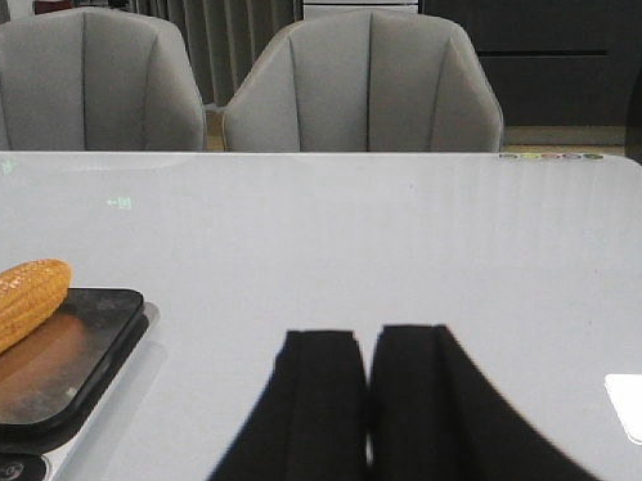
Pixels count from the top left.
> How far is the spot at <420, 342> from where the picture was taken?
The range from the camera to the spot at <420, 342> is 4.4 in.
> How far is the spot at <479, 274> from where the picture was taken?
The range from the camera to the spot at <479, 274> is 21.9 in.
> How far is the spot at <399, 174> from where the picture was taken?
The range from the camera to the spot at <399, 174> is 31.6 in.
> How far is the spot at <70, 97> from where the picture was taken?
The range from the camera to the spot at <70, 97> is 47.9 in.
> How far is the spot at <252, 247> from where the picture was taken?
The range from the camera to the spot at <252, 247> is 24.5 in.
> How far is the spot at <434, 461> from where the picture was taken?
The range from the camera to the spot at <434, 461> is 3.2 in.
